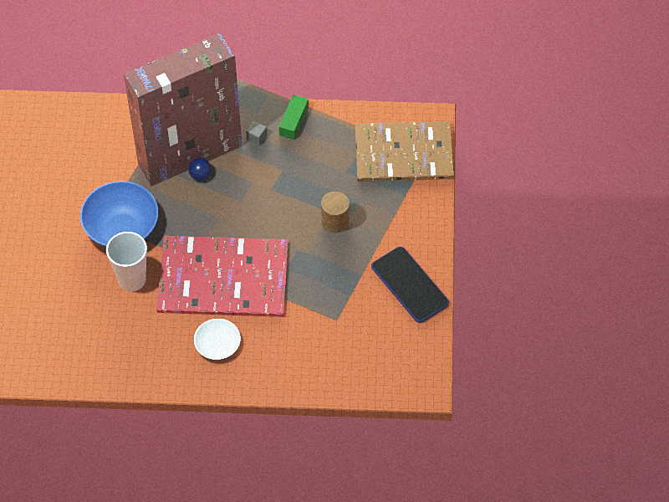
The phone at [410, 284] from the bowl at [217, 339], distance? In feet, please. Format: JSON
=> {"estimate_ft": 1.2}
What is the distance between the cube at [256, 133] and the surface at [344, 198], measured point to point? In feet, please. Format: JSON
=> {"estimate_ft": 0.8}
Measure the surface at [482, 45] to the book at [404, 151], straight line. In feet, please. Format: JSON
=> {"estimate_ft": 4.3}
If you measured from the camera, would the cube at [256, 133] or the surface at [471, 376] be closer? Format: JSON
=> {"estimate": "cube at [256, 133]"}
How far off is the bowl at [217, 339] from whoever took this picture? In feet, please. Format: JSON
=> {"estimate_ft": 11.5}
